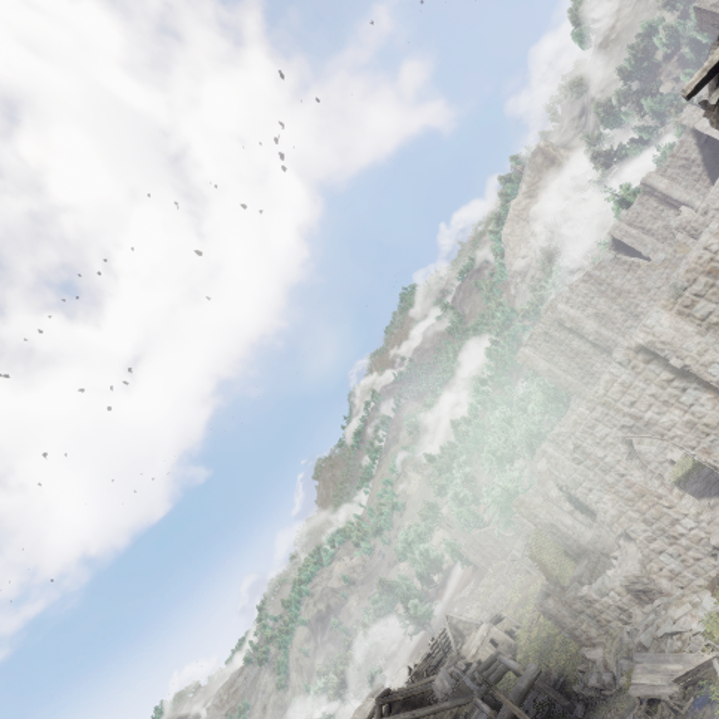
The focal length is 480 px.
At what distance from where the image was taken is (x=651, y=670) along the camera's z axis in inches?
640

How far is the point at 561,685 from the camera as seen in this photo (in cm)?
2364

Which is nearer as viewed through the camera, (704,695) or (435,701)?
(704,695)

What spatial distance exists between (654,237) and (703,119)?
9600 millimetres

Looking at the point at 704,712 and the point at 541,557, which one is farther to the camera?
the point at 541,557

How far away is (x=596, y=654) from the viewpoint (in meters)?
20.9

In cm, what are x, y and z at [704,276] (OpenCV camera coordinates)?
(1073, -254, 1463)

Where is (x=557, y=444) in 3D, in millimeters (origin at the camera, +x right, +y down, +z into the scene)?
(13057, 5614, 30766)

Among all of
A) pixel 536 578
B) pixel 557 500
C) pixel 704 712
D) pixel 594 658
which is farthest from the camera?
pixel 536 578

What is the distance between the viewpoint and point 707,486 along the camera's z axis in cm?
1979

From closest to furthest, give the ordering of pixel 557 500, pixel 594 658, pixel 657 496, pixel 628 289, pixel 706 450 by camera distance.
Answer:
pixel 706 450, pixel 657 496, pixel 594 658, pixel 557 500, pixel 628 289

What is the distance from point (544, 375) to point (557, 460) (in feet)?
35.9

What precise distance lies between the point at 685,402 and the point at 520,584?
4819cm

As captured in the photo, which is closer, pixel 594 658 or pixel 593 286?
pixel 594 658

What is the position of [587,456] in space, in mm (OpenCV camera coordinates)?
(9297, 3961, 19036)

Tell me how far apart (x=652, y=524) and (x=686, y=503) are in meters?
1.64

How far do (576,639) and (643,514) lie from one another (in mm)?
8240

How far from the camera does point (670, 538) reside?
710 inches

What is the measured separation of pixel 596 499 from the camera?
19411mm

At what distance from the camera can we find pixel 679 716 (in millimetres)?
14626

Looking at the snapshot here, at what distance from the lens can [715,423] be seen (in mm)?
15810

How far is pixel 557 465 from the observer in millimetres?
30371

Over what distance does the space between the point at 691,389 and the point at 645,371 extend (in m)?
1.47
